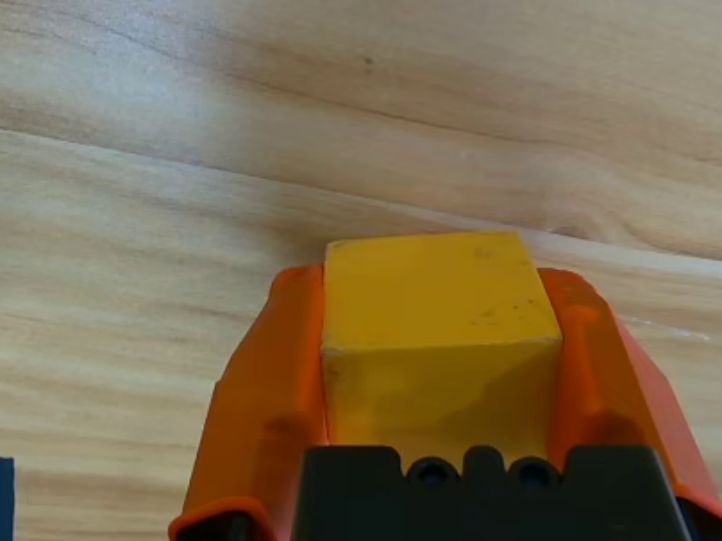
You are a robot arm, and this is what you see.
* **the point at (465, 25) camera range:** 12.9 cm.
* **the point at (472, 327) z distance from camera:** 11.6 cm.
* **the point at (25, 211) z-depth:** 14.2 cm.
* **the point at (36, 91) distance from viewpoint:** 12.9 cm.
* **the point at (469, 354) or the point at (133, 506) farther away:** The point at (133, 506).
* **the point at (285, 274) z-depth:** 13.7 cm.
